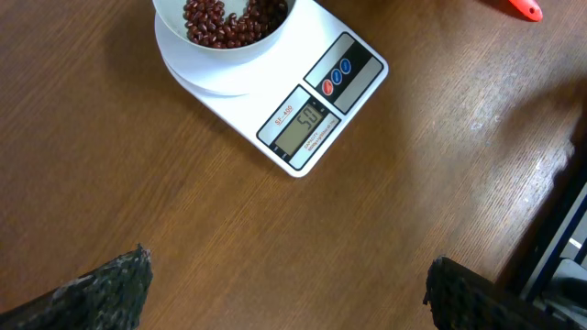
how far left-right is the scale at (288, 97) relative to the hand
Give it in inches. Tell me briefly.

0.2 in left, more or less.

